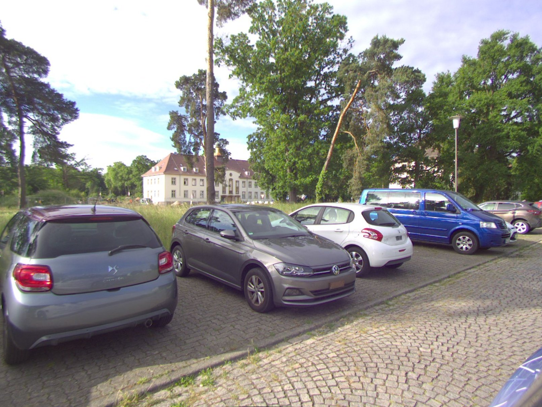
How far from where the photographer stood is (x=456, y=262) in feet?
28.9

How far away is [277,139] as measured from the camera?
143 ft

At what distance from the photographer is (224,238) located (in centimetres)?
554

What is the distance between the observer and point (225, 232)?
5.31 meters

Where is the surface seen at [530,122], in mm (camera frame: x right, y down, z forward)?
(37804, -11325, 50146)

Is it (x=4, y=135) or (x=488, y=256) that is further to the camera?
(x=4, y=135)

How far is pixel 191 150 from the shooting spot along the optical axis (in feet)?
177

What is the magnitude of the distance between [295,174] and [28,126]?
3375cm

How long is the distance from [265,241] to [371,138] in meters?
37.1

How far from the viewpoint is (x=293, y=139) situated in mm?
46192

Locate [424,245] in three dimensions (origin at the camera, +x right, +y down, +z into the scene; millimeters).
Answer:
(5106, 1350, 11355)

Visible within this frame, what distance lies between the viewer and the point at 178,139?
51993mm

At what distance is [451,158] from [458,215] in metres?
41.4

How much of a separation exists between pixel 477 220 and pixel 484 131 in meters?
48.6

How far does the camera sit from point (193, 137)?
54.1 meters

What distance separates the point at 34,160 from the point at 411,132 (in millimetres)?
51353

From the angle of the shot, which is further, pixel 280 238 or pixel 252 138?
pixel 252 138

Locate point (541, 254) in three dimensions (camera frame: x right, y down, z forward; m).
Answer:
(7.90, 1.43, 10.12)

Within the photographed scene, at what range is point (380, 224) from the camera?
700cm

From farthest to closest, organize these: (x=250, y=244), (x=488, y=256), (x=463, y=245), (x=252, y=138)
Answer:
(x=252, y=138) → (x=463, y=245) → (x=488, y=256) → (x=250, y=244)

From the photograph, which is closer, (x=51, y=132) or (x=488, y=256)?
(x=488, y=256)

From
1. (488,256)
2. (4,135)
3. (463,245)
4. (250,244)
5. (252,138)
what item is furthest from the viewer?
(252,138)

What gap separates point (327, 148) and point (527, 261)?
115 feet
